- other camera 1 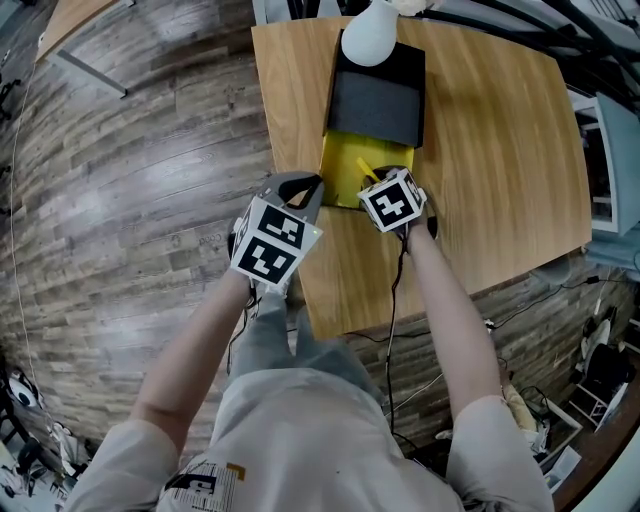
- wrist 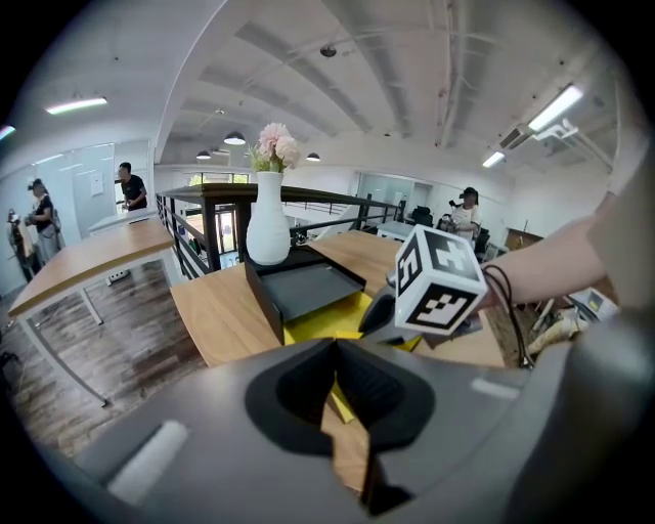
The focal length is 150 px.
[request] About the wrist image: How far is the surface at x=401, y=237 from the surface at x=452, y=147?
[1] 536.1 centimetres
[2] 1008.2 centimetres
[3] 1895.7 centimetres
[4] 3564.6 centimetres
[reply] 1
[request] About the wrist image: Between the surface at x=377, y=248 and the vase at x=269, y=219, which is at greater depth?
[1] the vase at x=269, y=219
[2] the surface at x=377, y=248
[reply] 2
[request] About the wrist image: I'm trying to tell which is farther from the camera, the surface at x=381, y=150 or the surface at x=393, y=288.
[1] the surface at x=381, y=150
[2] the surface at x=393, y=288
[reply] 1
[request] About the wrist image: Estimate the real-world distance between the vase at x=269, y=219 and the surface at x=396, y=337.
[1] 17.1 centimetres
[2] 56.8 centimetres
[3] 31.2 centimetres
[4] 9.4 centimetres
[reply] 3
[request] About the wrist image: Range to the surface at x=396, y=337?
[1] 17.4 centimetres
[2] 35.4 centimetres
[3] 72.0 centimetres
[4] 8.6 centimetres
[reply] 1
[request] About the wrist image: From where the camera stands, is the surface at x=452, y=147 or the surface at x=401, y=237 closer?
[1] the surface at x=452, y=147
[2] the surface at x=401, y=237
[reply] 2
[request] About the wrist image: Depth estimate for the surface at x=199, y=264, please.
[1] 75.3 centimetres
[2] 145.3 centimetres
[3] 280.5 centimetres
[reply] 1
